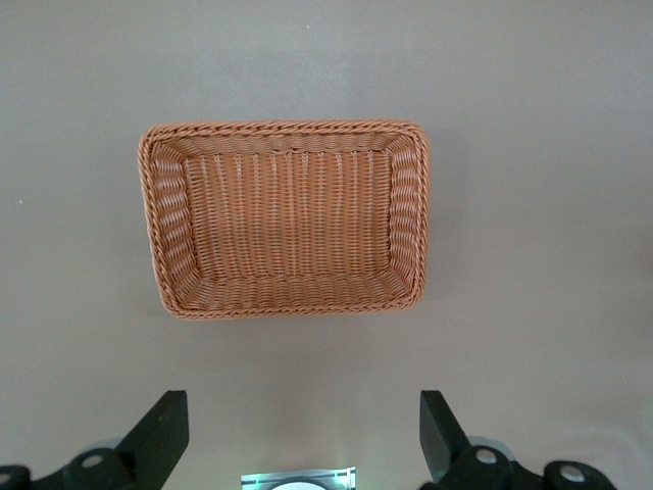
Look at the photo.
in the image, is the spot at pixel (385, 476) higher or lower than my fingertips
The spot at pixel (385, 476) is lower in the image.
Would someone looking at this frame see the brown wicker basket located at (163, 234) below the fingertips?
No.
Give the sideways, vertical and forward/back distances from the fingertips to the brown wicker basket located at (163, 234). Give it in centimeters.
The arm brings its fingertips to the brown wicker basket located at (163, 234) by translating the gripper 19.5 centimetres left, 5.2 centimetres up and 32.8 centimetres forward.
